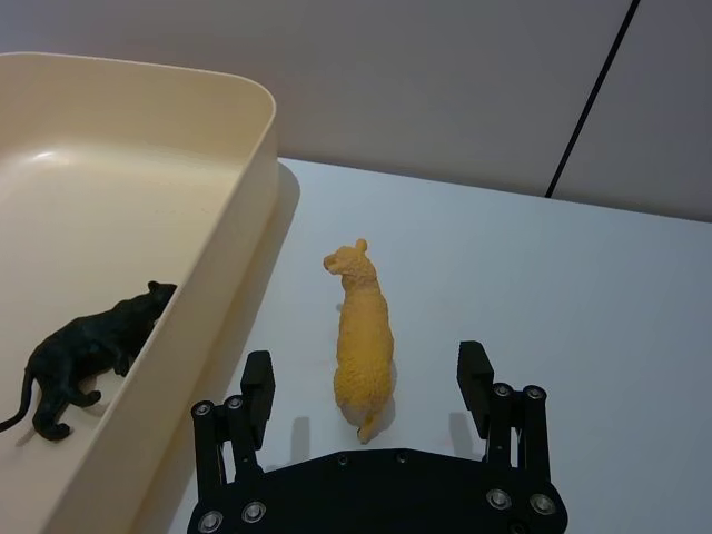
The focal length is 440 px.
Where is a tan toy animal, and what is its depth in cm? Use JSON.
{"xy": [364, 347], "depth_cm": 20.5}
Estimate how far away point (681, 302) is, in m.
0.30
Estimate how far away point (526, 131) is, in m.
0.32
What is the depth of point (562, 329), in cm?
28.1
